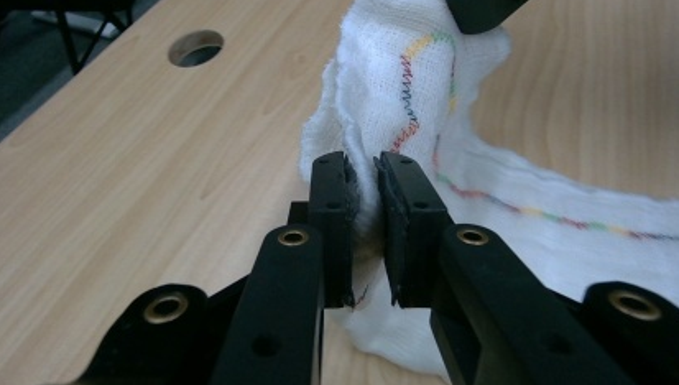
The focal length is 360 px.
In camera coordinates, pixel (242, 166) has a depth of 9.3 inches.
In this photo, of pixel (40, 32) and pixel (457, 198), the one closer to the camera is pixel (457, 198).
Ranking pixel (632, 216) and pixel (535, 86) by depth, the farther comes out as pixel (535, 86).
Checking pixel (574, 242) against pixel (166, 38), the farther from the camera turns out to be pixel (166, 38).
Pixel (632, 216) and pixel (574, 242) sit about 1.5 inches from each other.
